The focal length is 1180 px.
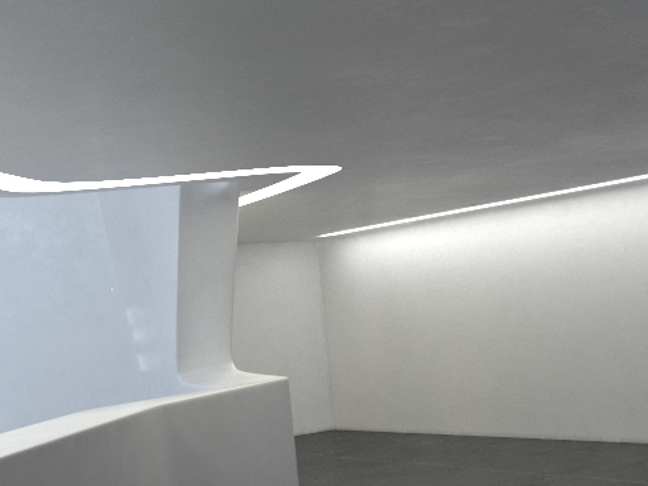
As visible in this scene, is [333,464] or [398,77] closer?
[398,77]

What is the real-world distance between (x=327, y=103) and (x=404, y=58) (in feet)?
4.22

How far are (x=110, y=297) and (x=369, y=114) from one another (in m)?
8.82

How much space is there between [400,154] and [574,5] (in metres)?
5.23

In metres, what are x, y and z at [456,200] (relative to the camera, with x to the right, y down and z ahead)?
(1.97, -0.62, 17.54)

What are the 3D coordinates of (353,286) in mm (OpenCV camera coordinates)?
(567, 856, 22899)

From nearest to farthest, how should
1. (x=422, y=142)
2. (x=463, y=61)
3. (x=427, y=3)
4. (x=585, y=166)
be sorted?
1. (x=427, y=3)
2. (x=463, y=61)
3. (x=422, y=142)
4. (x=585, y=166)

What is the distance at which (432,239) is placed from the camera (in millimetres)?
20989

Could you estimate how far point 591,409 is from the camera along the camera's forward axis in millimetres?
18178

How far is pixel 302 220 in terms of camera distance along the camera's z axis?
1867 centimetres

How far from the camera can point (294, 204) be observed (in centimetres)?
1588

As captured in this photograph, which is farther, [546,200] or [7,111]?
[546,200]

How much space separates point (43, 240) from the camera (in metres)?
17.6

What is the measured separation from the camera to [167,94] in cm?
721

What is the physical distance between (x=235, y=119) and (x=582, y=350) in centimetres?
1118

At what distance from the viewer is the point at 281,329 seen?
2311 centimetres

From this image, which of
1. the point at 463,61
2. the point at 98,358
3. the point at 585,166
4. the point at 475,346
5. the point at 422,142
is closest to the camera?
the point at 463,61

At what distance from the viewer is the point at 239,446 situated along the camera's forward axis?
39.8 feet

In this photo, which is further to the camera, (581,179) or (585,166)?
(581,179)

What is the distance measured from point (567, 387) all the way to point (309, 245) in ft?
22.9

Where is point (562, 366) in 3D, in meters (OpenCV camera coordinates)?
(3.79, 1.96, 18.63)

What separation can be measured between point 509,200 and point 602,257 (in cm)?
167

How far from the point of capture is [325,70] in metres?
7.19
